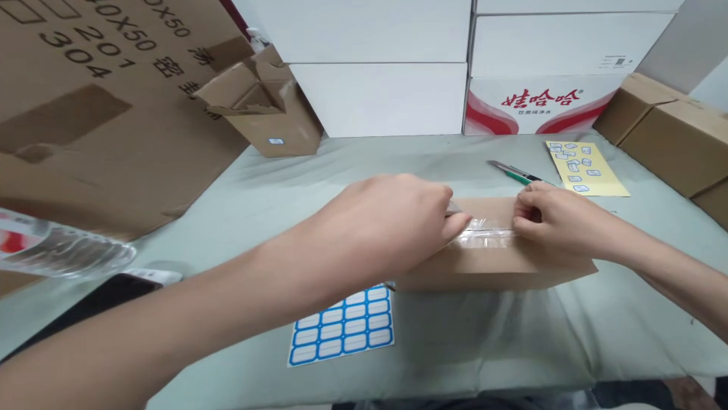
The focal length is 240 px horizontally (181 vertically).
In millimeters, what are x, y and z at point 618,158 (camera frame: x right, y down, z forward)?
(567, -131, 379)

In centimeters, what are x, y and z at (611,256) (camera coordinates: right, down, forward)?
(17.6, 5.3, 13.4)

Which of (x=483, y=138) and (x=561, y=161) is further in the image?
(x=483, y=138)

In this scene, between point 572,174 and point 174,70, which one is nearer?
point 572,174

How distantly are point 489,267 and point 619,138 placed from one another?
57.2cm

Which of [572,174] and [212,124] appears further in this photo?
[212,124]

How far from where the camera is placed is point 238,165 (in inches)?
25.74

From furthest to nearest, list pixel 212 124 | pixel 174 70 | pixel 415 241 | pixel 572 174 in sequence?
pixel 212 124 → pixel 174 70 → pixel 572 174 → pixel 415 241

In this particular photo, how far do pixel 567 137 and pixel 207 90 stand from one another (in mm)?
776

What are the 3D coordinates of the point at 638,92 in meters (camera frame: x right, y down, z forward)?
(0.556, -0.304, 0.308)

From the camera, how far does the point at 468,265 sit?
222 mm

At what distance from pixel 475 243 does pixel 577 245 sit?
3.66 inches

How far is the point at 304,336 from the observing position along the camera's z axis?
1.209 feet

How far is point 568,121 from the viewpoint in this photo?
0.44m

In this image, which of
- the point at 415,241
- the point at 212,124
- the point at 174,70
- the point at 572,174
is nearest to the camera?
the point at 415,241

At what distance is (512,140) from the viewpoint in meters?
0.50

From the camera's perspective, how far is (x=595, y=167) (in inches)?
15.12

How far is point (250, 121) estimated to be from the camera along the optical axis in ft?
1.77

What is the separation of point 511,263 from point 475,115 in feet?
1.52

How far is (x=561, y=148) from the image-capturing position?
16.90 inches

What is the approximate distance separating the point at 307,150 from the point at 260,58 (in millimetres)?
304

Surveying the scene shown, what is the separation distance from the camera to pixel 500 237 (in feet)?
0.73

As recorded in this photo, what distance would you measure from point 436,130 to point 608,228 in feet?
1.66
